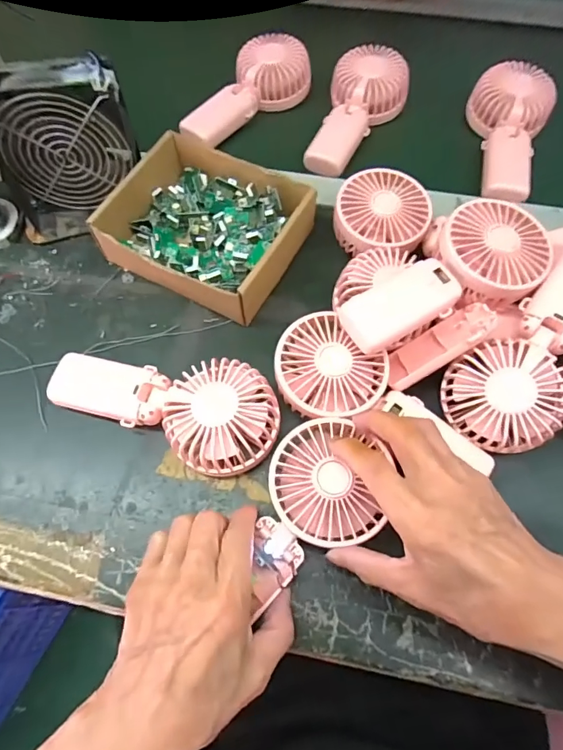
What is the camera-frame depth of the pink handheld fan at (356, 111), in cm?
51.0
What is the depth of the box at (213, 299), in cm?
42.4
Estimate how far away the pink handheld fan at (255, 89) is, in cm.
51.6
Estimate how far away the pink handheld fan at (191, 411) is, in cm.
35.0
